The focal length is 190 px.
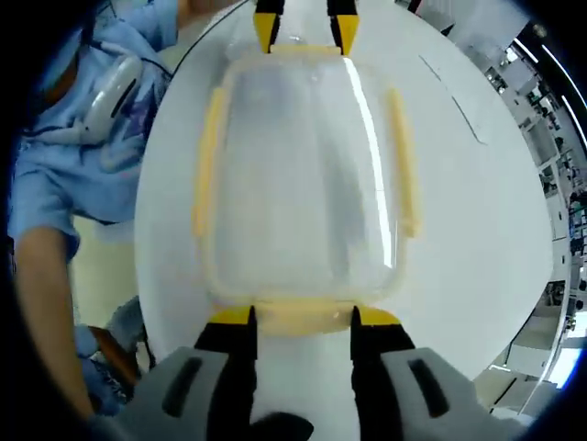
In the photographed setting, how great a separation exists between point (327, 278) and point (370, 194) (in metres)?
0.09

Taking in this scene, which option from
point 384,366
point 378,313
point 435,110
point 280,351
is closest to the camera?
point 384,366

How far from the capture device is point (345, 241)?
6.93 inches

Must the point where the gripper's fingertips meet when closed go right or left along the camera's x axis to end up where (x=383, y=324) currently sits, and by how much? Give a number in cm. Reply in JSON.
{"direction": "right", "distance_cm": 2.8}

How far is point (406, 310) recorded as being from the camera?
172mm

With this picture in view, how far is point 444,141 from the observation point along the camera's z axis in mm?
225

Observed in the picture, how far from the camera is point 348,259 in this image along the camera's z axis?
0.17m

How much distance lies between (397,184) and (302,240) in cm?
12.2

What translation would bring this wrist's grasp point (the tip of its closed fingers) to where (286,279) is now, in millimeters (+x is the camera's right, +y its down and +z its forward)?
(-27, -5, 36)

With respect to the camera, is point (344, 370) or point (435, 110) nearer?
point (344, 370)

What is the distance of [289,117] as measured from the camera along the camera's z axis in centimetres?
19.8

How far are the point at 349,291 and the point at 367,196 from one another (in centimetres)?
9.5

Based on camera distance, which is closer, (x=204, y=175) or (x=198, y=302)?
(x=198, y=302)

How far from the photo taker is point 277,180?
181 mm

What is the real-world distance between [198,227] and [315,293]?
126 millimetres

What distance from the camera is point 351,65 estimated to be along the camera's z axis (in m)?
0.24

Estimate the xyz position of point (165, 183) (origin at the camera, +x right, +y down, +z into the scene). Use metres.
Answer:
(-0.158, -0.045, 0.174)

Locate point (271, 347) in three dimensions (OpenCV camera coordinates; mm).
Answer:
(-32, 119, 154)

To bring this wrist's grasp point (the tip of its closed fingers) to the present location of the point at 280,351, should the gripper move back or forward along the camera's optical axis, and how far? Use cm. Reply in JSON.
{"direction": "forward", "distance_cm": 2.6}

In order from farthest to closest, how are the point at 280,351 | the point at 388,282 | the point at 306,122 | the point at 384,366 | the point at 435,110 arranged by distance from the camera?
the point at 435,110 → the point at 306,122 → the point at 388,282 → the point at 280,351 → the point at 384,366

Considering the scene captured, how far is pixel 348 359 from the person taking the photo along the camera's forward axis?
0.16 m

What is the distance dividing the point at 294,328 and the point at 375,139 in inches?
8.31

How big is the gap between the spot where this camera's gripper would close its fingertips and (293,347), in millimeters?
73

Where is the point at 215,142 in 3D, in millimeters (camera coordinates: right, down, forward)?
(-98, -87, 182)

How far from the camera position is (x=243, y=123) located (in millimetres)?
190

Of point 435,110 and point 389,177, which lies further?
point 435,110

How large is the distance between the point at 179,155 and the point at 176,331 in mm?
196
